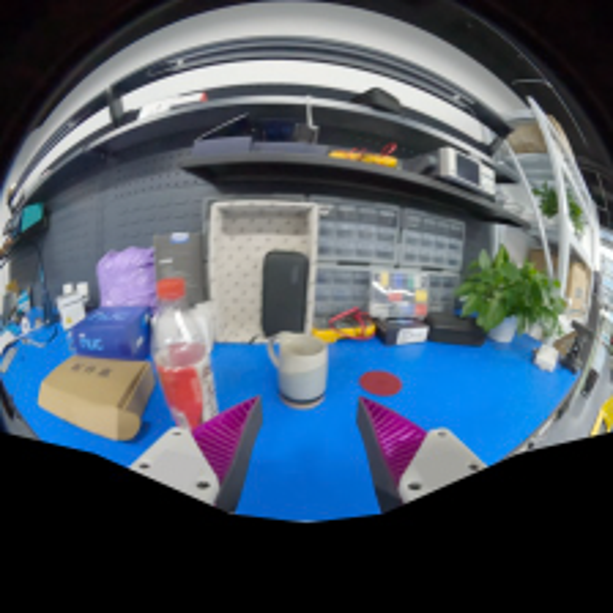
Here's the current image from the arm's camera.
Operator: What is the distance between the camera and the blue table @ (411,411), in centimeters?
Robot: around 36.3 centimeters
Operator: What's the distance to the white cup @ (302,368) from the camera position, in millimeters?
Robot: around 354 millimeters
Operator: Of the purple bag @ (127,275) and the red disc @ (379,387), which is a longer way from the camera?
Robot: the purple bag
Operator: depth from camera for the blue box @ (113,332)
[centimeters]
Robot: around 37.7 centimeters
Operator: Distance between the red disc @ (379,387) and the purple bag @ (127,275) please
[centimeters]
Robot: around 68.2 centimeters
